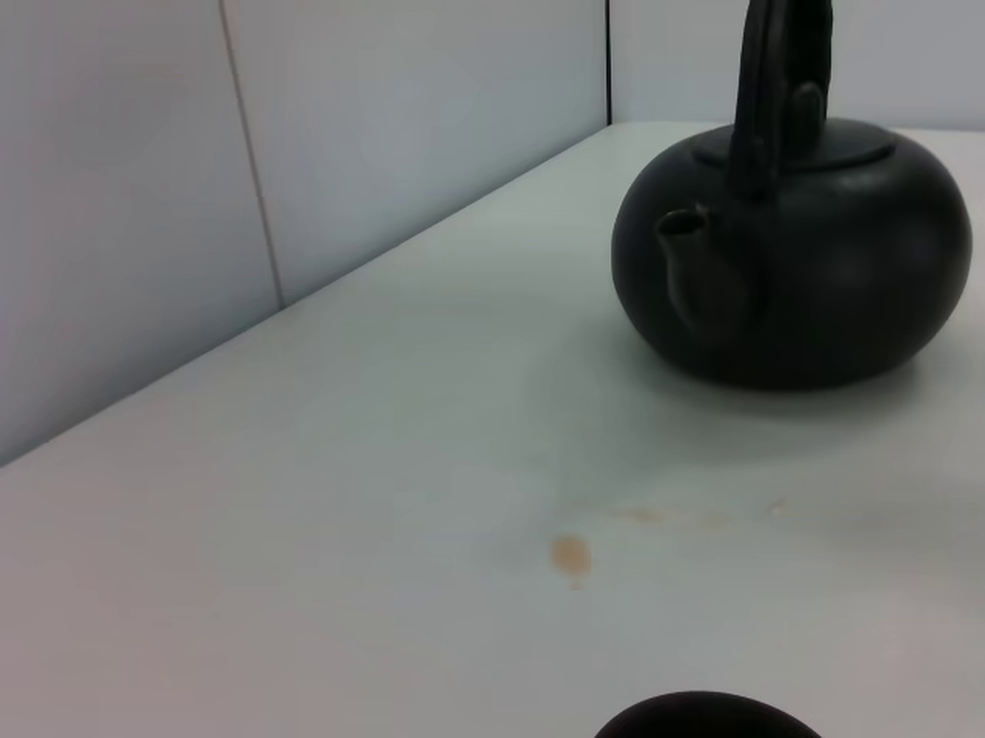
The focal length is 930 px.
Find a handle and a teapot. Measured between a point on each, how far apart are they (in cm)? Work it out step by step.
Handle: pixel (785, 80), depth: about 33.1 cm
Teapot: pixel (791, 245), depth: about 32.6 cm
Difference across the image: about 5.8 cm
Depth difference = 33.1 - 32.6 = 0.5 cm
Total distance = sqrt(difference across the image^2 + depth difference^2) = sqrt(5.8^2 + 0.5^2) = 5.8 cm
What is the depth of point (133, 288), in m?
0.415
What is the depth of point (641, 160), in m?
0.680
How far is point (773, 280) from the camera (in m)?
0.328
